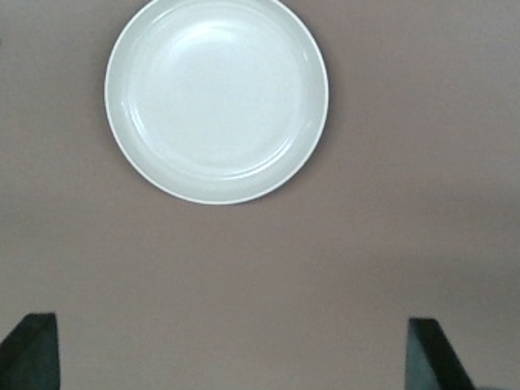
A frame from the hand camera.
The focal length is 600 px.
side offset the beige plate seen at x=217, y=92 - 40 millimeters to the left
